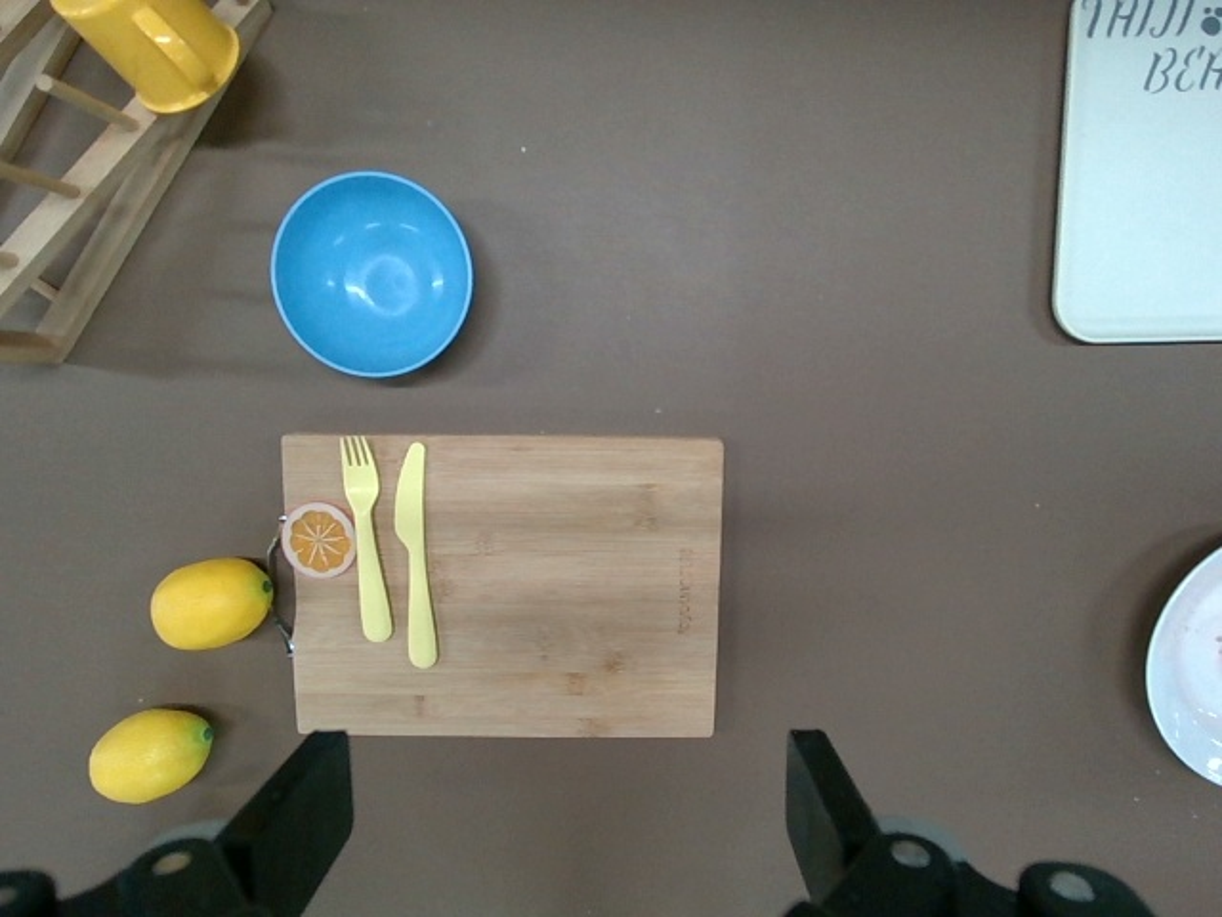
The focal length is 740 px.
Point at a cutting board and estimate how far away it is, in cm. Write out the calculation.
Pixel: (575, 545)
Endpoints: (297, 583), (717, 588)
Apparent size = sqrt((717 - 297)^2 + (588 - 583)^2) = 420 px
Physical size: about 32.2 cm
Distance = focal length * physical size / apparent size = 740 * 32.2 / 420 = 56.7 cm
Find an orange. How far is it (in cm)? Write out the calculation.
Pixel: (319, 539)
Endpoints: (317, 503), (317, 577)
Apparent size = 577 - 503 = 74 px
Physical size: about 5.7 cm
Distance = focal length * physical size / apparent size = 740 * 5.7 / 74 = 57.0 cm
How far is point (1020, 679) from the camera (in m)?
0.593
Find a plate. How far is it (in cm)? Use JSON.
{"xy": [1186, 644], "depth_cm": 58.5}
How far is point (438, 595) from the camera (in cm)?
56.6
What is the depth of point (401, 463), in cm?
55.2
